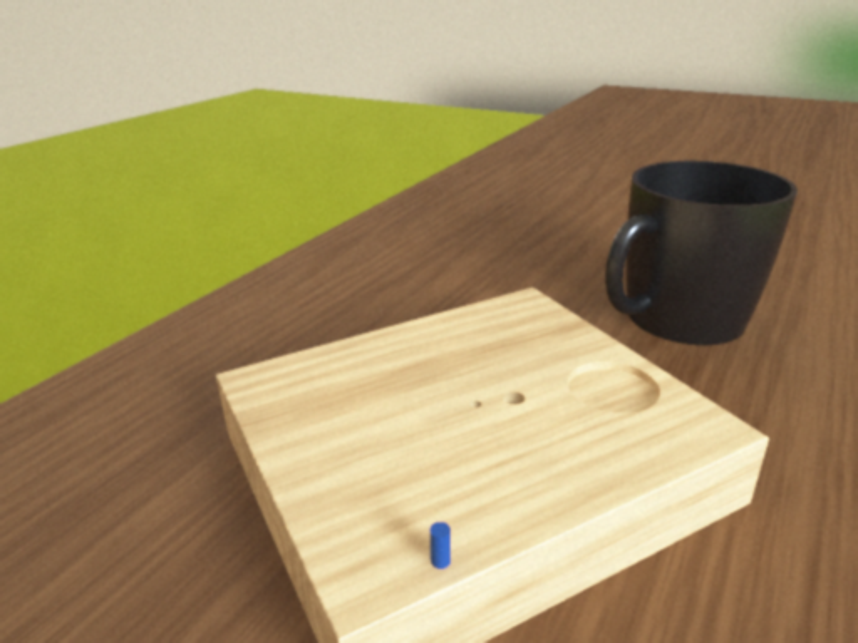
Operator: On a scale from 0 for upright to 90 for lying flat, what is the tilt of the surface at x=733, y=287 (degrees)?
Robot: 6°
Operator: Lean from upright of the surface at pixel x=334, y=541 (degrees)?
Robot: 90°
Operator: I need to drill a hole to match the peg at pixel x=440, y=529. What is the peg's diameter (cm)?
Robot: 0.7 cm
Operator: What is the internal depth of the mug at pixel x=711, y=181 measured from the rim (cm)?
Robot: 8.8 cm
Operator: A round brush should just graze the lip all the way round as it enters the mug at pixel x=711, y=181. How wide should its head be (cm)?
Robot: 8.5 cm
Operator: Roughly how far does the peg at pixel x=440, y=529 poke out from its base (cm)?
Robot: 1.4 cm
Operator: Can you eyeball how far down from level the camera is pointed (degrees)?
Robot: 29°
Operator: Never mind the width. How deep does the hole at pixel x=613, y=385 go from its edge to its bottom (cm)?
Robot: 0.4 cm
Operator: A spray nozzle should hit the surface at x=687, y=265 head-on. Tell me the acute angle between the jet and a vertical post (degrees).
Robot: 86°
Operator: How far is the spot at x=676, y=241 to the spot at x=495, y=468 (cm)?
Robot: 18.9 cm
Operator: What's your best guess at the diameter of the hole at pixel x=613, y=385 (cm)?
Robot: 4.1 cm
